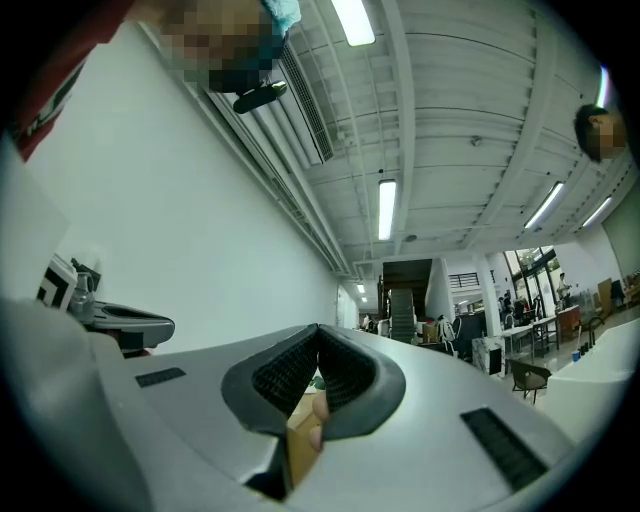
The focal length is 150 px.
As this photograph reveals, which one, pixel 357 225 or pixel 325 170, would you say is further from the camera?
pixel 357 225

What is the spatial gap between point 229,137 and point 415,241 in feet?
11.200

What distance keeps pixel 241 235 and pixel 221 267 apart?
0.373 metres

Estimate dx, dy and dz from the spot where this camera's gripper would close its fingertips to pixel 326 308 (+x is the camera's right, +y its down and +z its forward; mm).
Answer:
(146, 1236, 3264)

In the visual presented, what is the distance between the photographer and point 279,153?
1.325m

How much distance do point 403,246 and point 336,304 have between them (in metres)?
2.288

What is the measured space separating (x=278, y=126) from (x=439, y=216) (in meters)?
2.677

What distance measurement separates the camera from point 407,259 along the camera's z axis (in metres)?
3.186

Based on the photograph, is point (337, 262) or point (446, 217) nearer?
point (446, 217)

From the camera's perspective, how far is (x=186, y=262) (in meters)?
0.815

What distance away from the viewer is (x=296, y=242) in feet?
7.784

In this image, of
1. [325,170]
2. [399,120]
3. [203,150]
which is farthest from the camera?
[325,170]

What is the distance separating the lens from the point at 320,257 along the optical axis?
336.6cm

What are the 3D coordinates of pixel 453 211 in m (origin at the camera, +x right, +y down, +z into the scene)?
(2.213, -0.688, 1.992)

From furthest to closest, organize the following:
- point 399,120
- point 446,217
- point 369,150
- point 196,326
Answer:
point 446,217 → point 369,150 → point 399,120 → point 196,326

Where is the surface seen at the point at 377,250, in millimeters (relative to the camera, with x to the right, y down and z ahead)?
(1299, -52, 3322)

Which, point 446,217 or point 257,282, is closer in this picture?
point 257,282

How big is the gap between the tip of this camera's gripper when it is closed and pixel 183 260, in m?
1.128

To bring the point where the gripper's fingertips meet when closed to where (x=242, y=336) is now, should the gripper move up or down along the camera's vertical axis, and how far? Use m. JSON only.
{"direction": "down", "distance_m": 0.699}

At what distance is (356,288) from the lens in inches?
174.51

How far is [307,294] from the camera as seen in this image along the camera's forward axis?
254.4cm

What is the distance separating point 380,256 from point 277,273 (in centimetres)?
264.1

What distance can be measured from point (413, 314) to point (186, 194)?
3802mm

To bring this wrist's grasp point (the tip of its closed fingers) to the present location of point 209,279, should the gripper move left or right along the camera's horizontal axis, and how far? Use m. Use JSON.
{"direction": "left", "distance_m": 0.820}

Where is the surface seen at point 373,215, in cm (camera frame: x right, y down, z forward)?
(86.7, -61.1, 236.1)

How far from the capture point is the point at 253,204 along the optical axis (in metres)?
1.502

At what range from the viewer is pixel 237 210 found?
1293 mm
